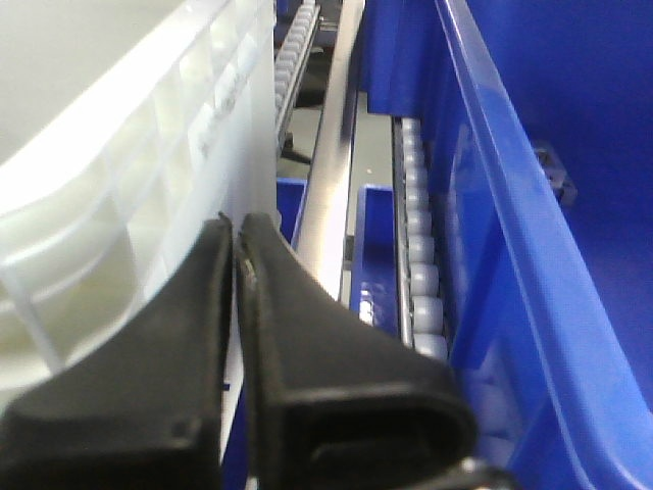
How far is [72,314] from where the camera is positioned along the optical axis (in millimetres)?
121

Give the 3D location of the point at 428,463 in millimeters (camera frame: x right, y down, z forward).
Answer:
(12, 28, 60)

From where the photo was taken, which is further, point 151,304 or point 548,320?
point 548,320

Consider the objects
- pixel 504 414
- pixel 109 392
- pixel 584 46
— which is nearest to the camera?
pixel 109 392

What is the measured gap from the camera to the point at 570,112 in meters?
0.50

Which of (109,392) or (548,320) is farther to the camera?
(548,320)

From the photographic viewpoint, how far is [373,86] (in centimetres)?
53.2

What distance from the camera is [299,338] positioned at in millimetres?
67

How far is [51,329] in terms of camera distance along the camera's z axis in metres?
0.11

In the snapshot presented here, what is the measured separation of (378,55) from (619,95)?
0.23 metres

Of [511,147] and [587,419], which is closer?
[587,419]

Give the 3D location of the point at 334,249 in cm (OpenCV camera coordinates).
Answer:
(0.6, 1.6, 37.8)

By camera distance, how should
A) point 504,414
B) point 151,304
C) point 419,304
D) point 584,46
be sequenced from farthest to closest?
1. point 584,46
2. point 419,304
3. point 504,414
4. point 151,304

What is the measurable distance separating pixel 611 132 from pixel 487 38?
15.3cm

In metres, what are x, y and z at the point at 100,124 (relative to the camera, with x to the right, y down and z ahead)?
(-0.051, -0.024, 0.115)

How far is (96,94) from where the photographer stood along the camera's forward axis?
0.408ft

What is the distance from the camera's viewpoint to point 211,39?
18.5 centimetres

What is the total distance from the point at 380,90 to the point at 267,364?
50.3 cm

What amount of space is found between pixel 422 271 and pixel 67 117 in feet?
1.02

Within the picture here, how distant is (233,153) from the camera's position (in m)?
0.25

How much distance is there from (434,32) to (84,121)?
413 millimetres

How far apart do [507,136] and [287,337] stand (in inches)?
7.02

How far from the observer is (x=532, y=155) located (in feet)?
0.67
